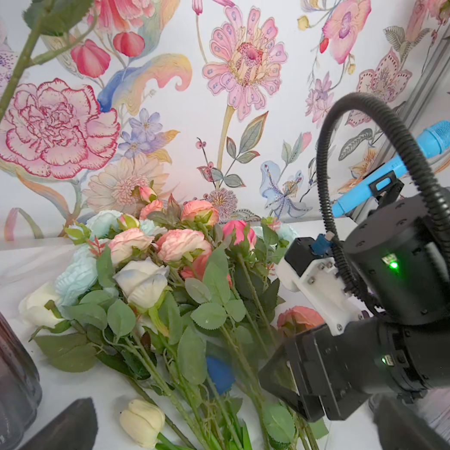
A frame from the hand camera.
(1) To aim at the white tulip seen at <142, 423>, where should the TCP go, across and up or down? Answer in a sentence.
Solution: In its own frame, the gripper should go toward the white tulip seen at <142, 423> by 89 mm to the left and 172 mm down.
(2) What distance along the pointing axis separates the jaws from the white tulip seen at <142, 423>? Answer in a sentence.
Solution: The approach-axis offset between the TCP and the white tulip seen at <142, 423> is 114 mm.
